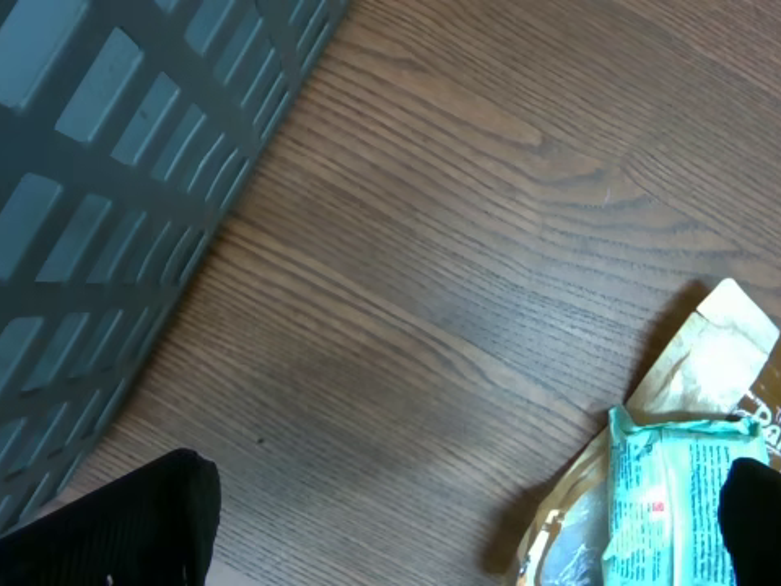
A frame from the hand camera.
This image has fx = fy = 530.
[INFO] forward reach from the jaw tips to the teal packet (centimetres): 12.0
[INFO] the teal packet left/right of gripper: right
